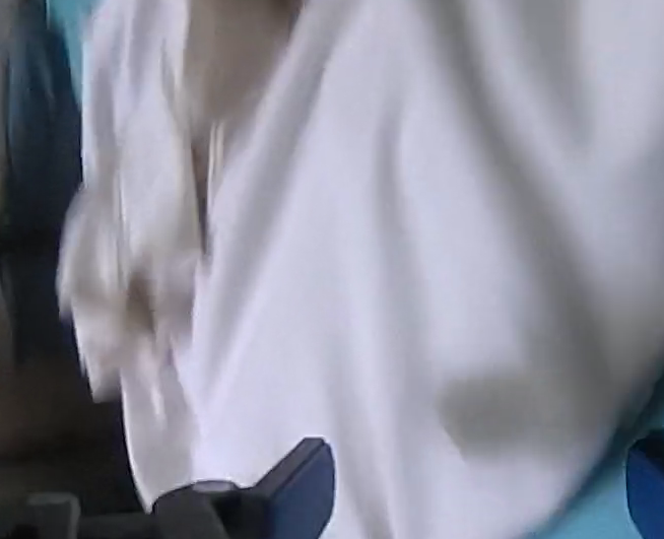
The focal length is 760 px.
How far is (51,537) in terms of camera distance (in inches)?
3.32

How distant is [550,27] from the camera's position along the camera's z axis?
142mm

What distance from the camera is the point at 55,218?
1.278 meters

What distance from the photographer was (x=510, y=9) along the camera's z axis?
0.480ft

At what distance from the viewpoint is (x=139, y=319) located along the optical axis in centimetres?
29.4

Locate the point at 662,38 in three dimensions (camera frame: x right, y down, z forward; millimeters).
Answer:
(57, -42, 121)

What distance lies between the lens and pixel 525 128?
14.4cm

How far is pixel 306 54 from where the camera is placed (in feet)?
0.661

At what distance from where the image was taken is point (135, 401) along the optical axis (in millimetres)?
320

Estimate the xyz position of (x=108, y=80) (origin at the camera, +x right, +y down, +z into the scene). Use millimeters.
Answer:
(-116, -94, 367)

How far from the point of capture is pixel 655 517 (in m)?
0.110
